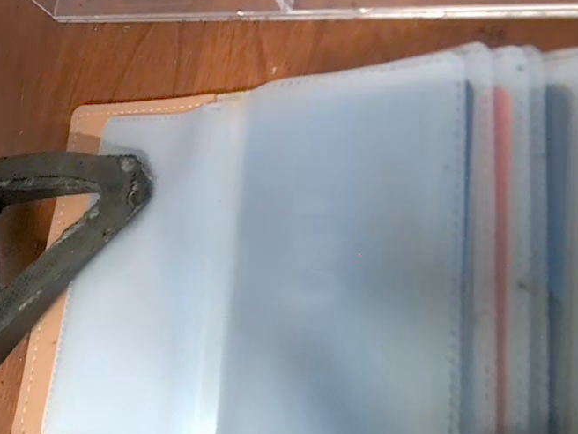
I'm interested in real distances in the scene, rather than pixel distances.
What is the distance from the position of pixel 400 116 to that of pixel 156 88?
0.09 metres

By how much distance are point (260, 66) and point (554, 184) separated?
78 mm

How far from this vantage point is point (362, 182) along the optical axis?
120mm

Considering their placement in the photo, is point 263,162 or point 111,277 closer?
point 263,162

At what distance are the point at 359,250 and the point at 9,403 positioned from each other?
141 mm

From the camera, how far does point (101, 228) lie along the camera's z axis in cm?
16.2

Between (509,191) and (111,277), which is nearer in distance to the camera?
(509,191)

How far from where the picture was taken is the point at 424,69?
11.8 centimetres

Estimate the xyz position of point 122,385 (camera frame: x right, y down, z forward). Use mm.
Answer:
(-46, 43, 158)

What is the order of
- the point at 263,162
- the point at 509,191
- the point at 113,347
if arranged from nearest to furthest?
the point at 509,191 → the point at 263,162 → the point at 113,347

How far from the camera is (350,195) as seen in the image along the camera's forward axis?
12.1cm

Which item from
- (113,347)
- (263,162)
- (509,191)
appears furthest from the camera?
(113,347)

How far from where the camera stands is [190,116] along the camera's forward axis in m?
0.16

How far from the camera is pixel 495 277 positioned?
0.11 meters

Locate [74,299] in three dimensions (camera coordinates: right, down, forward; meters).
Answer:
(-0.066, 0.023, 0.172)

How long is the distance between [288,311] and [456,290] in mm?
32

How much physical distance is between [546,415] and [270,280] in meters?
0.05

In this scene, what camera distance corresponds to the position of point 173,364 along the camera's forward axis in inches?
6.01

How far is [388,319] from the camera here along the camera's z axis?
0.12 metres

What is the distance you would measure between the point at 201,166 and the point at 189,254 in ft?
0.07

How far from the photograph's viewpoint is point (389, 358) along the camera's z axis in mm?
115

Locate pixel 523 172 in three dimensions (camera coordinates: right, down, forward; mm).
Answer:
(37, -8, 112)
